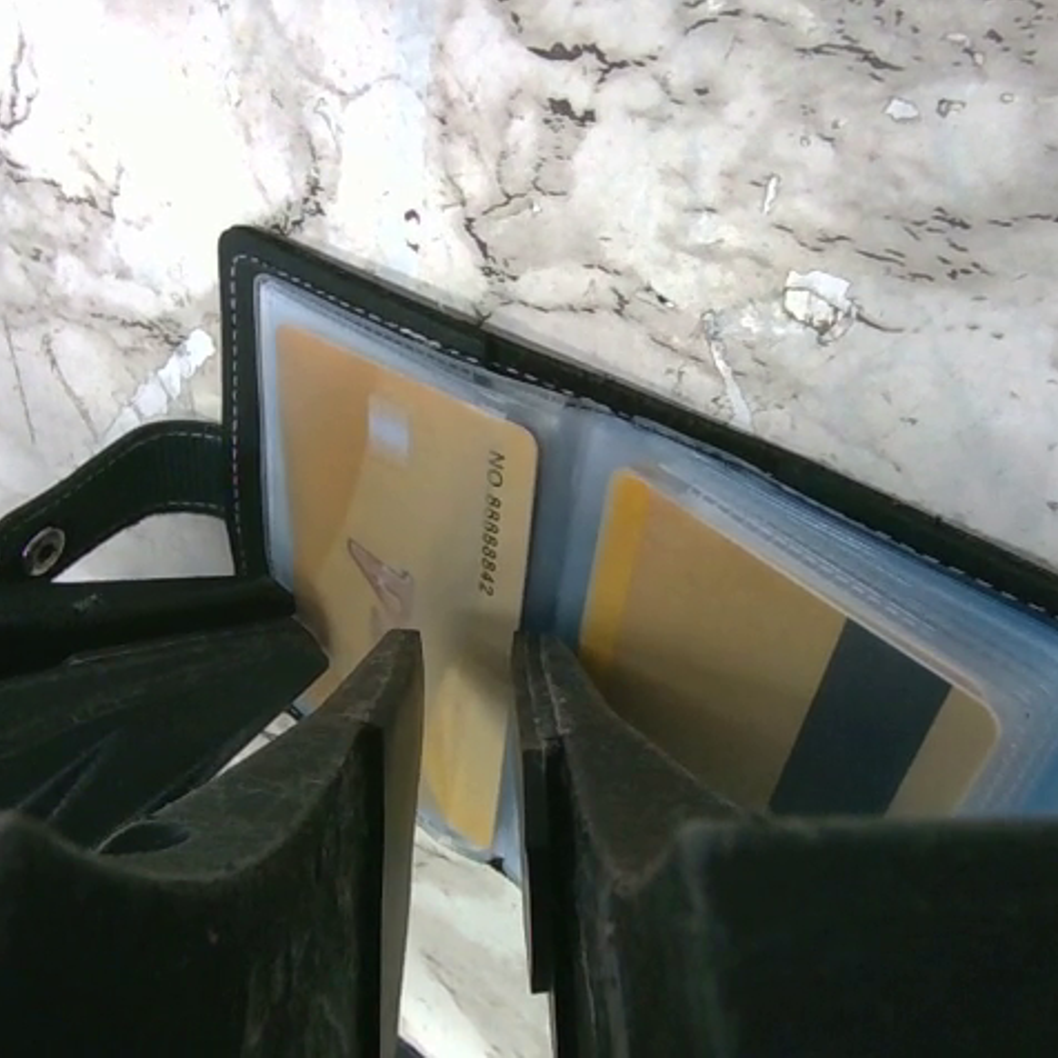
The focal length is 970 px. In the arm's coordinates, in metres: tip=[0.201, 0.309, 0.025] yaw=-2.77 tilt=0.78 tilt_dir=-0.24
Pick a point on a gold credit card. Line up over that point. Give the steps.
Gold credit card: at (421, 525)
Going straight down, the gripper lands at: (490, 635)
Offset right in the picture ≈ -0.014 m
Offset up in the picture ≈ 0.015 m
Picture right, in the arm's axes = (cos(yaw), sin(yaw)) = (cos(-2.77), sin(-2.77)) = (-0.932, -0.363)
Picture up, in the arm's axes = (-sin(yaw), cos(yaw)) = (0.363, -0.932)
Move = offset right × picture right + offset up × picture up = -0.014 × (-0.932, -0.363) + 0.015 × (0.363, -0.932) = (0.018, -0.009) m
Target = tip + move = (0.201, 0.309) + (0.018, -0.009) = (0.219, 0.300) m
Distance to move = √(0.018² + (-0.009)²) = 0.02012 m
Lined up before the move (within 0.02 m)? 0.02012 ≥ 0.02, so no
